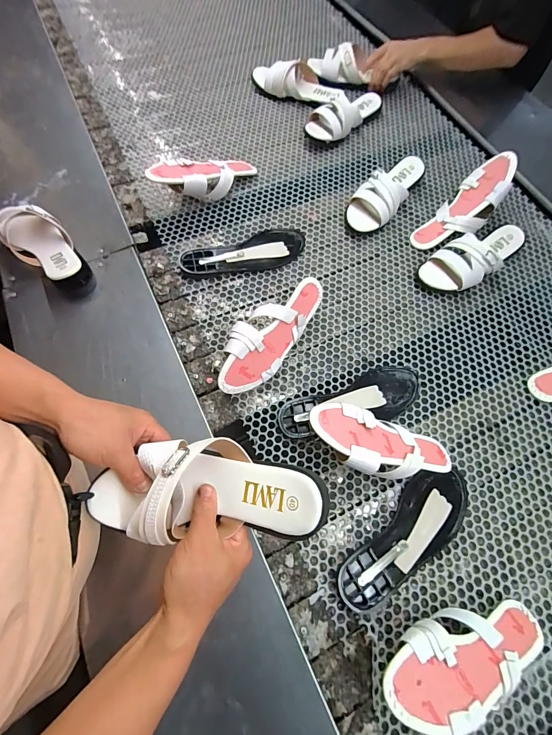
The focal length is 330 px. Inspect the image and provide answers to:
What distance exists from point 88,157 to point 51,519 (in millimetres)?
750

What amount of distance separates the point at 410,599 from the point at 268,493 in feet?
1.027

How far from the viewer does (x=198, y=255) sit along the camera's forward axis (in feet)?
2.101

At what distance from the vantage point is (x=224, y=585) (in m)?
0.300

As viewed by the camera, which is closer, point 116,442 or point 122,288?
point 116,442

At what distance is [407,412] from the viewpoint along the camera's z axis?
56.2 cm

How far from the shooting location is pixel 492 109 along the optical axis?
998 millimetres

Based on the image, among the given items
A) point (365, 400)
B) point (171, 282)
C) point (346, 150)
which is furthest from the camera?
point (346, 150)

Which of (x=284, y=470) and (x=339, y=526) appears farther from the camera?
(x=339, y=526)

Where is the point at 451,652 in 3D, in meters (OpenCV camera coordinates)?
(0.203, 0.331, 0.379)

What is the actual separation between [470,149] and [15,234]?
100.9 centimetres

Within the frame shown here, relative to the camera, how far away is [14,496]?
0.252m

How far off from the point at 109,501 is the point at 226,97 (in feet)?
3.295

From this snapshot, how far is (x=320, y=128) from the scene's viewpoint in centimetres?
78.5

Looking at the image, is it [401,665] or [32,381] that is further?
[401,665]

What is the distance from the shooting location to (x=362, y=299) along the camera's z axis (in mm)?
641

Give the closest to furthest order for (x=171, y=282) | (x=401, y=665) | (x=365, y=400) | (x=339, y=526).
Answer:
(x=401, y=665)
(x=339, y=526)
(x=365, y=400)
(x=171, y=282)

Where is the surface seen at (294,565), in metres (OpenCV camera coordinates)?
(0.025, 0.279, 0.460)

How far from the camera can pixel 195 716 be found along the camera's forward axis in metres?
0.383

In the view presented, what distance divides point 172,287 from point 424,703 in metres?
0.684

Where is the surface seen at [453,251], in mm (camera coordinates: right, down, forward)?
(344, -225, 635)

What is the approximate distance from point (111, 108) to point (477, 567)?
3.997 ft

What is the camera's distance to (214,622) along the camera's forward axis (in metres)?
0.415
